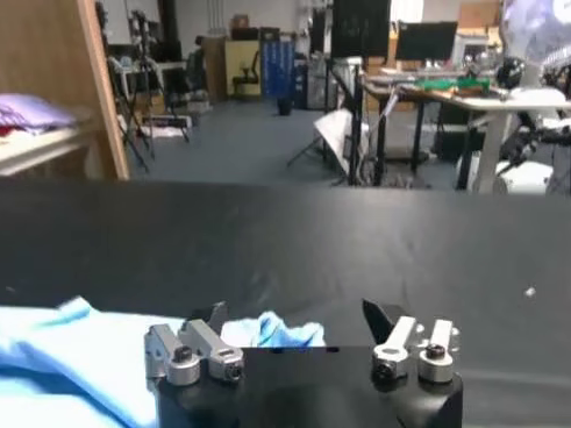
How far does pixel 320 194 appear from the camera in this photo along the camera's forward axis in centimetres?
54.3

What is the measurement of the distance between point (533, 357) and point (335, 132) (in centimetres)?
303.8

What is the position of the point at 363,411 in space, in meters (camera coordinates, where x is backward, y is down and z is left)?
(-0.130, 0.067, -0.027)

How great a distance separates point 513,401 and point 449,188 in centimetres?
285.2

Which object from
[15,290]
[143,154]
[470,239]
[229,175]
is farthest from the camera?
[143,154]

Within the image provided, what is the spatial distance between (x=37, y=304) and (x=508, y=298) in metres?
0.406

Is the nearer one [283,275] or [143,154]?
[283,275]

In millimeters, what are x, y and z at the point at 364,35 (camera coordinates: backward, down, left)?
(-1935, -893, -395)

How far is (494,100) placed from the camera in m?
1.356

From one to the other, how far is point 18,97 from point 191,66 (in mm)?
5051

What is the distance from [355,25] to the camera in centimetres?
195.4

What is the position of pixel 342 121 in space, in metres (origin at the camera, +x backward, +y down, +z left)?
(-3.284, -0.785, -0.482)

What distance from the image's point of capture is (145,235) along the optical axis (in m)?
0.440

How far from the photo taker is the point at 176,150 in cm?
399.8

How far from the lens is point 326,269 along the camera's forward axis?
1.215 ft

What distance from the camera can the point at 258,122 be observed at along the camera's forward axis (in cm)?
518.9

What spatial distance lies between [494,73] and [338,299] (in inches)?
108.61

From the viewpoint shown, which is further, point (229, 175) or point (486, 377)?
point (229, 175)

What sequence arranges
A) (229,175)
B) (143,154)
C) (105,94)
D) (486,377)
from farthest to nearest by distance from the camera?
1. (143,154)
2. (229,175)
3. (105,94)
4. (486,377)

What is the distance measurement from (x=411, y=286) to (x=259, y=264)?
144mm

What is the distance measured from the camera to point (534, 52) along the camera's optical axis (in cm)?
125.9

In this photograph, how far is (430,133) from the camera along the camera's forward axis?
391.2cm
